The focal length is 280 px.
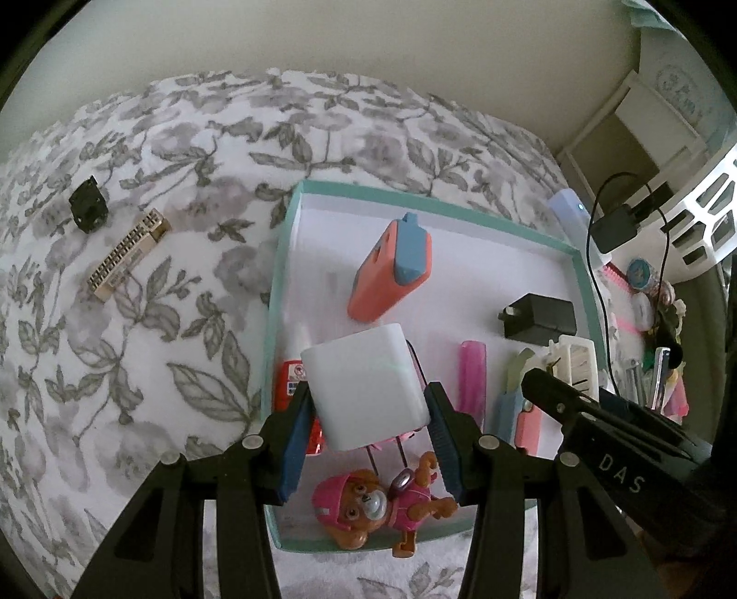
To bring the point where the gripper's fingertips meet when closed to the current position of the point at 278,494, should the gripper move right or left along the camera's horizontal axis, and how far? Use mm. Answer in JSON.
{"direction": "left", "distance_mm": 24}

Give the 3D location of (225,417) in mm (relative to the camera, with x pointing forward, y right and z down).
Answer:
(149, -86, 61)

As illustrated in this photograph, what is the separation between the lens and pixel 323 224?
7.97 inches

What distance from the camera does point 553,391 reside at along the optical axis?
12.2cm

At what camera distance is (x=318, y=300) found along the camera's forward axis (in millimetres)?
183

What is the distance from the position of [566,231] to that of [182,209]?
0.429m

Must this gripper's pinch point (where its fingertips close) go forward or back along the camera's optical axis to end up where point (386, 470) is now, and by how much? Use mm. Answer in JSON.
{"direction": "forward", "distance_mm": 28}

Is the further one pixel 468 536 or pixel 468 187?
pixel 468 187

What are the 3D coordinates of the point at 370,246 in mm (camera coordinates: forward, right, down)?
(206, 2, -52)

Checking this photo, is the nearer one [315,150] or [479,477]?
[479,477]

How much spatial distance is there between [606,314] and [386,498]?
34.9 cm

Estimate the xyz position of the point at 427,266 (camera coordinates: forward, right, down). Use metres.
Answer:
(0.129, 0.028, -0.023)

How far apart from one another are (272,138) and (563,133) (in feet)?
1.870

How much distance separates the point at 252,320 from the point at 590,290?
0.314m

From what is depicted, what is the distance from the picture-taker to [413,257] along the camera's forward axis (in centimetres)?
12.8

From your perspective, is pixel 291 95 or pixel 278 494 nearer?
pixel 278 494

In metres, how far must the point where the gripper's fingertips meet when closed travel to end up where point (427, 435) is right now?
0.072

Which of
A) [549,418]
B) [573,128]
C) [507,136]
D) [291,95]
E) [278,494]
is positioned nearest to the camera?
[278,494]

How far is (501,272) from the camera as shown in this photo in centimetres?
23.2

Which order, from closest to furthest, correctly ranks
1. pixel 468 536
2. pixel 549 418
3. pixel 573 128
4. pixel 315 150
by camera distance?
1. pixel 468 536
2. pixel 549 418
3. pixel 315 150
4. pixel 573 128

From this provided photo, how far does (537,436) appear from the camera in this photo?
0.549 ft

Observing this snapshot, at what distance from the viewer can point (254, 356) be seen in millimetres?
165

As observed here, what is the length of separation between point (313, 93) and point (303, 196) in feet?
0.657

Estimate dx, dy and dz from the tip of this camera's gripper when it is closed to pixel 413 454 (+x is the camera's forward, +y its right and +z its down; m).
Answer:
(0.035, 0.030, 0.053)

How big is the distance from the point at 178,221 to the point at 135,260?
0.046 metres

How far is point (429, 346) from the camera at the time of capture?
0.192 metres

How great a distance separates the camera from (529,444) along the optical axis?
163 mm
